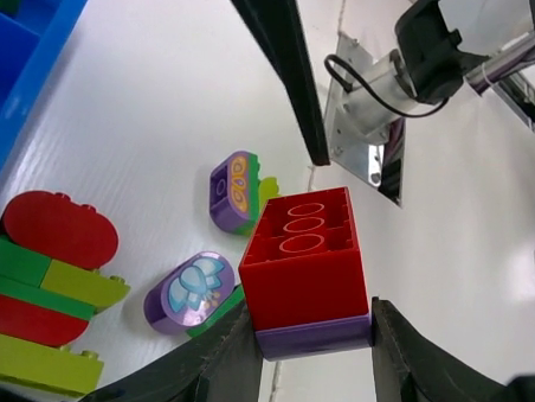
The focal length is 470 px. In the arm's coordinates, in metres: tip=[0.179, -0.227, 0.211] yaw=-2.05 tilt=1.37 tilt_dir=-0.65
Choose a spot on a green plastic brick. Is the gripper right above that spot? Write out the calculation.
Green plastic brick: at (4, 257)
Where the gripper would land: (123, 390)
Offset right in the picture ≈ -0.084 m
Offset up in the picture ≈ 0.059 m
Picture right, in the arm's axes = (cos(yaw), sin(yaw)) = (cos(-2.05), sin(-2.05)) = (-0.461, -0.887)
Picture up, in the arm's axes = (-sin(yaw), cos(yaw)) = (0.887, -0.461)
Move = offset right * picture right + offset up * picture up = -0.084 * (-0.461, -0.887) + 0.059 * (0.887, -0.461) = (0.091, 0.047) m
Goal = tip + move = (0.179, -0.227) + (0.091, 0.047) = (0.270, -0.180) m
Length of the move = sqrt(0.091^2 + 0.047^2) = 0.102 m
Lined up (within 0.02 m)? 0.102 >= 0.02, so no
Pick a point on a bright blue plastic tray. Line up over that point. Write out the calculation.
Bright blue plastic tray: at (6, 56)
Where the gripper would land: (123, 390)
Offset right in the picture ≈ -0.113 m
Offset up in the picture ≈ 0.181 m
Picture right, in the arm's axes = (cos(yaw), sin(yaw)) = (cos(-2.05), sin(-2.05)) = (-0.461, -0.887)
Picture up, in the arm's axes = (-sin(yaw), cos(yaw)) = (0.887, -0.461)
Move = offset right * picture right + offset up * picture up = -0.113 * (-0.461, -0.887) + 0.181 * (0.887, -0.461) = (0.213, 0.017) m
Goal = tip + move = (0.179, -0.227) + (0.213, 0.017) = (0.392, -0.210) m
Length of the move = sqrt(0.213^2 + 0.017^2) = 0.214 m
Already lined up (within 0.02 m)? 0.214 >= 0.02, so no
